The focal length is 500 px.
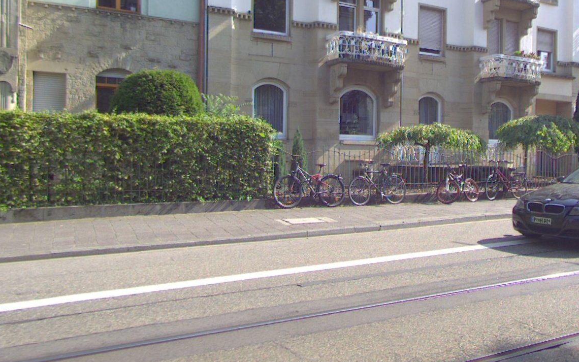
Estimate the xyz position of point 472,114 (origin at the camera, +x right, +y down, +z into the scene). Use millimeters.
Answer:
(8150, -2806, 21487)

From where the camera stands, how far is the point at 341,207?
11.4 meters

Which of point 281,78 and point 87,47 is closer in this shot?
point 87,47

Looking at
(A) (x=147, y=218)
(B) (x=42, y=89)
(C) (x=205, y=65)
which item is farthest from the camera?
(C) (x=205, y=65)

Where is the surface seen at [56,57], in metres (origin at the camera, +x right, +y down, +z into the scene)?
(-6.74, -3.47, 14.97)

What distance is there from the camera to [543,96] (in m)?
23.8

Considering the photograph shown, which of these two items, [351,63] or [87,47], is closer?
[87,47]

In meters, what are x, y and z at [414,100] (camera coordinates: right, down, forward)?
(5.25, -3.26, 20.53)

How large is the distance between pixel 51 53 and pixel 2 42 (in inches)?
89.2

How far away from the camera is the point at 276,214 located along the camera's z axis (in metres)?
10.5

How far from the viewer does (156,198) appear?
1058cm

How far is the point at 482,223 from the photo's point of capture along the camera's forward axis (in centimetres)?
997

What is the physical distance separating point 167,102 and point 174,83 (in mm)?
501

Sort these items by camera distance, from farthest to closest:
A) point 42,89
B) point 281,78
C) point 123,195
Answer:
point 281,78, point 42,89, point 123,195

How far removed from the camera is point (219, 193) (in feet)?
37.1

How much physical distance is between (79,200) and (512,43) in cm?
2021

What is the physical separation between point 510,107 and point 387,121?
730cm

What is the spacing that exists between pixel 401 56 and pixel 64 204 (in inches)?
577

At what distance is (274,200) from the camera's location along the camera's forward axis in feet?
38.0

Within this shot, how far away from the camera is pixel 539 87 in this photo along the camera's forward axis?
23.3m

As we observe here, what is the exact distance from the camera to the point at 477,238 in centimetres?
809

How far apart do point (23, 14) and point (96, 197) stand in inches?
296

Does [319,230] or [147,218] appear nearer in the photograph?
[319,230]
